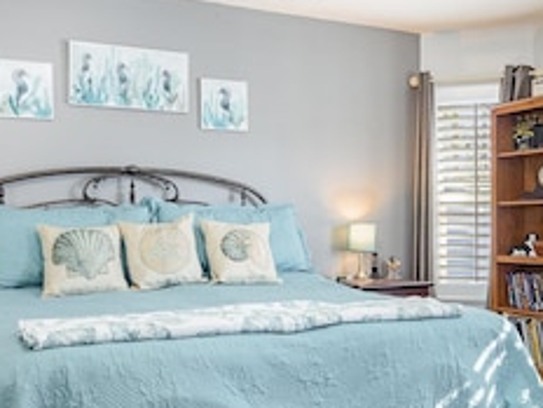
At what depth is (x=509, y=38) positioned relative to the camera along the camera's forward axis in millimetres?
5201

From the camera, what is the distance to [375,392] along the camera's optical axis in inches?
92.9

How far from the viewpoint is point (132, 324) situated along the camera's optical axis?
2230mm

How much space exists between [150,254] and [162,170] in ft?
3.24

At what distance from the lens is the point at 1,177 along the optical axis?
3999 mm

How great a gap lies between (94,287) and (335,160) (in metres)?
2.24

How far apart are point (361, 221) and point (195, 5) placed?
6.15 ft

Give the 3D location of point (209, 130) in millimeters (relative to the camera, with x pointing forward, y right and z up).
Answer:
(4562, -403, 471)

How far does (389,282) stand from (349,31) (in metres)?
1.85

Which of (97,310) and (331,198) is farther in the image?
(331,198)

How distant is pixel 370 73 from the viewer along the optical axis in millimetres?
5151

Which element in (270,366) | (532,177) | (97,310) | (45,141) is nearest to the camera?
(270,366)

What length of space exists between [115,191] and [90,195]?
0.16 m

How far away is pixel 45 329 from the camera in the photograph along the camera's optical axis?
218cm

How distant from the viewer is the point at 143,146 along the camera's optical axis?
4.37m

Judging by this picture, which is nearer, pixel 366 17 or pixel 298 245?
pixel 298 245

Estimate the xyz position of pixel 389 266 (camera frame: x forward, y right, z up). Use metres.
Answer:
(4.96, 0.84, -0.45)

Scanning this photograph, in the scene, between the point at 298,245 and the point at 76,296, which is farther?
the point at 298,245

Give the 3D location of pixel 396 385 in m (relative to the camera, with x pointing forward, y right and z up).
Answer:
(2.39, 0.43, -0.63)

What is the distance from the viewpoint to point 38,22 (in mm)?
4124

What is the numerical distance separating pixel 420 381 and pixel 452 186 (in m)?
2.99

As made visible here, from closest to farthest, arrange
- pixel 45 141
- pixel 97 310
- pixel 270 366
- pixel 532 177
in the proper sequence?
pixel 270 366 → pixel 97 310 → pixel 45 141 → pixel 532 177

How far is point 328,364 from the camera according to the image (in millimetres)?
2303
